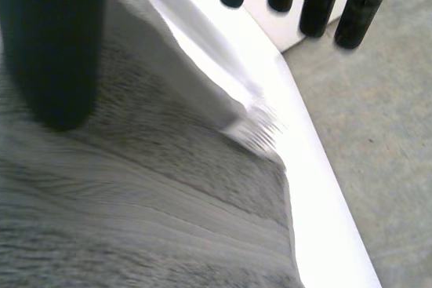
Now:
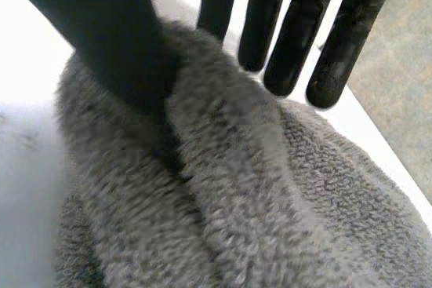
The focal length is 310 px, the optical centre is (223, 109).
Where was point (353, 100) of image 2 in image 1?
[302, 106]
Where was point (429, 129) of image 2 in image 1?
[362, 144]
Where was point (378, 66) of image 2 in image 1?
[330, 79]
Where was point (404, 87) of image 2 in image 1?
[349, 102]
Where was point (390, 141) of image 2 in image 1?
[326, 149]
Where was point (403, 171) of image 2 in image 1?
[332, 177]
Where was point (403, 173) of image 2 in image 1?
[332, 179]
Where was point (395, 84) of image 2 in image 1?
[342, 98]
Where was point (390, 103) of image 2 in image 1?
[333, 115]
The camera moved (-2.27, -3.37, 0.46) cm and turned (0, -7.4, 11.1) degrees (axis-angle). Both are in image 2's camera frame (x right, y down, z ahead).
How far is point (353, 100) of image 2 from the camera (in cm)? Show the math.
Match in image 1: (302, 106)
Lens distortion: small
Without the rotation = (302, 106) rotated by (0, 7.4, -11.1) degrees = (344, 86)
Disparity in y = 86 − 100 = -14 px
Pixels from centre = 86 − 109 = -23 px
Depth = (focal length × move down − pixels from centre × move ahead) ÷ disparity = (310 × (-3.37) − (-23) × 0.46) ÷ (-14) = (-1044.7 − (-10.58)) ÷ (-14) = -1034.12 ÷ (-14) = 73.9 cm
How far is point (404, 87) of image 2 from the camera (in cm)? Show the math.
Match in image 1: (349, 102)
Lens distortion: small
Without the rotation = (349, 102) rotated by (0, 7.4, -11.1) degrees = (394, 72)
Disparity in y = 72 − 87 = -15 px
Pixels from centre = 72 − 109 = -37 px
Depth = (focal length × move down − pixels from centre × move ahead) ÷ disparity = (310 × (-3.37) − (-37) × 0.46) ÷ (-15) = (-1044.7 − (-17.02)) ÷ (-15) = -1027.68 ÷ (-15) = 68.5 cm
